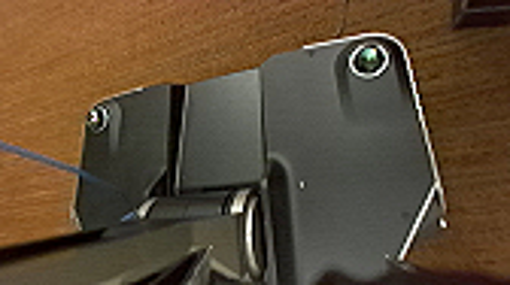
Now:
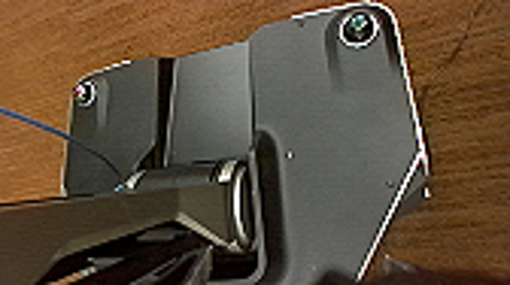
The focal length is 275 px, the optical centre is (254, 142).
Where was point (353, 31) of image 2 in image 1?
[364, 62]
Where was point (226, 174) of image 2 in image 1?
[238, 204]
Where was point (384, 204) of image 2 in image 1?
[399, 237]
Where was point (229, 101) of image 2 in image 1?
[240, 128]
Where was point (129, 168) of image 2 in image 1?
[140, 194]
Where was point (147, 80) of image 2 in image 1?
[159, 107]
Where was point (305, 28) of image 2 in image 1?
[314, 58]
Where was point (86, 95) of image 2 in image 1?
[98, 121]
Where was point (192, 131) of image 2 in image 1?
[203, 158]
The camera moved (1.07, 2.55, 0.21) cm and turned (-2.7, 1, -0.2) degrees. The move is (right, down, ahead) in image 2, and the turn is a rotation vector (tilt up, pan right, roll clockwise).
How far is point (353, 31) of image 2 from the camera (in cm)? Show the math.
Same point in image 1: (364, 62)
Lens distortion: small
With the camera's turn undone = (364, 62) rotated by (2.7, -1, 0.2) degrees = (360, 49)
Parallax in y = 49 - 31 = 18 px
Pixels from centre = 49 - 142 = -93 px
Depth = (focal length × move down - pixels from centre × move ahead) / parallax = (275 × 2.55 - (-93) × 0.21) / 18 = (701.25 - (-19.53)) / 18 = 720.78 / 18 = 40.0 cm
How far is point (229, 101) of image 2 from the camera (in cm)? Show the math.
Same point in image 1: (240, 128)
Lens distortion: small
With the camera's turn undone = (240, 128) rotated by (2.7, -1, 0.2) degrees = (235, 115)
Parallax in y = 115 - 101 = 14 px
Pixels from centre = 115 - 142 = -27 px
Depth = (focal length × move down - pixels from centre × move ahead) / parallax = (275 × 2.55 - (-27) × 0.21) / 14 = (701.25 - (-5.67)) / 14 = 706.92 / 14 = 50.5 cm
